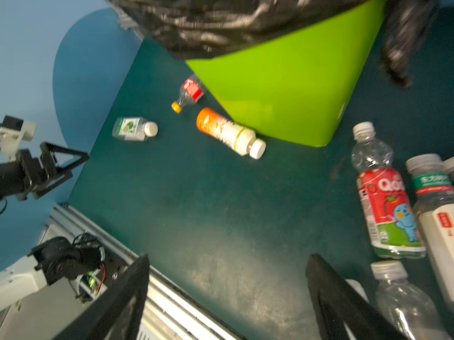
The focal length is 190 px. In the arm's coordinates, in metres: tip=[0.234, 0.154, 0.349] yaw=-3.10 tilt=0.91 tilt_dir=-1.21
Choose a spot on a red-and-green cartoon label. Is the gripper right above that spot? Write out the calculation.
Red-and-green cartoon label: at (390, 220)
Where the gripper would land: (283, 245)
Offset right in the picture ≈ 0.163 m
Offset up in the picture ≈ 0.034 m
Picture right, in the arm's axes = (cos(yaw), sin(yaw)) = (cos(-3.10), sin(-3.10)) = (-0.999, -0.042)
Picture up, in the arm's axes = (-sin(yaw), cos(yaw)) = (0.042, -0.999)
Move = offset right × picture right + offset up × picture up = 0.163 × (-0.999, -0.042) + 0.034 × (0.042, -0.999) = (-0.161, -0.041) m
Goal = tip + move = (0.234, 0.154) + (-0.161, -0.041) = (0.073, 0.113) m
Distance to move = √((-0.161)² + (-0.041)²) = 0.166 m
Lined up (within 0.02 m)? 0.166 ≥ 0.02, so no
